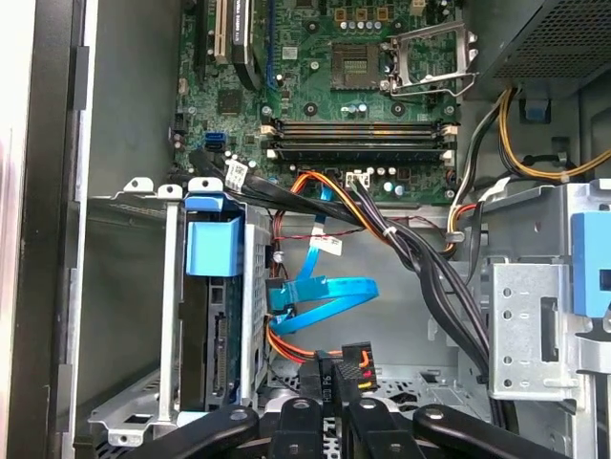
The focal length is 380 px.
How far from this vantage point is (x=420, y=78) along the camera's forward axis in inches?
12.72

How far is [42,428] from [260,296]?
119 mm

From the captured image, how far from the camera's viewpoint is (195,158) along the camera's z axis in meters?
0.283

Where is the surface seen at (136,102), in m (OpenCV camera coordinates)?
(-0.114, -0.090, 0.259)

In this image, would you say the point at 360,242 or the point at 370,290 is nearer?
the point at 370,290

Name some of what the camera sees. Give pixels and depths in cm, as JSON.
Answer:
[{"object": "disk", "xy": [215, 331], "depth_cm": 18.7}, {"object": "grey metal drive cage", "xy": [168, 316], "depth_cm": 18.6}]

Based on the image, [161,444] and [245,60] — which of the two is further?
[245,60]

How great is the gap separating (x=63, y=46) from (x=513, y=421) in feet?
0.929

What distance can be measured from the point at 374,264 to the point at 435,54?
0.618ft

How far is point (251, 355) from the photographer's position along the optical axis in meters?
0.198

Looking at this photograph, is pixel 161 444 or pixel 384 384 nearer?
pixel 161 444

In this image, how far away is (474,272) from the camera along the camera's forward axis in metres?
0.243

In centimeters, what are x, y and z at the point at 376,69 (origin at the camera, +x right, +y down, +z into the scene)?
(6.3, -14.1, 32.5)

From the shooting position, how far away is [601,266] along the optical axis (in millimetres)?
159

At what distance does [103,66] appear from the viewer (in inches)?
8.26

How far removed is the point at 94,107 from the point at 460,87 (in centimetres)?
26.8

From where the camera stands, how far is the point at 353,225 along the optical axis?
0.284 m

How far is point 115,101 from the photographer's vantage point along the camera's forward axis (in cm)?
22.5
